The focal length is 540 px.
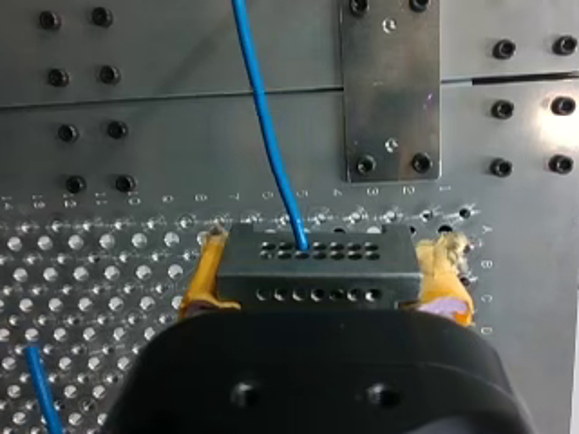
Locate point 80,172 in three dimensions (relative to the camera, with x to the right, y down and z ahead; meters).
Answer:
(-0.124, -0.026, 0.329)

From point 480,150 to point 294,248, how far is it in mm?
205

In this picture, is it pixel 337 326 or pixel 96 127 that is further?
pixel 96 127

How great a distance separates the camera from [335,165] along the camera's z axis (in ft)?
1.001

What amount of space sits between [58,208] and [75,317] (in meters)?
0.071

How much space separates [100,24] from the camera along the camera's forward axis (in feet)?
1.003

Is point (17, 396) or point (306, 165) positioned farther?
point (17, 396)

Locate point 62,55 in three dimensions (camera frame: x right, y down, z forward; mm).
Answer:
(-128, -91, 315)

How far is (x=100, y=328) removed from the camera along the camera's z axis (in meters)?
0.350

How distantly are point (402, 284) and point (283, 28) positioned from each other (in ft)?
0.717

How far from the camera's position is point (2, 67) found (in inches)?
12.67

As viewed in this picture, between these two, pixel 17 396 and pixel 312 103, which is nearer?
pixel 312 103

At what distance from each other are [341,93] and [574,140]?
12.7cm

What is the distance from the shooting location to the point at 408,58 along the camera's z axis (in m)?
0.282

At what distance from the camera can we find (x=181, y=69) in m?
0.306

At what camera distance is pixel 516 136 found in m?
0.287

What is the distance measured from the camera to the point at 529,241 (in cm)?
29.7
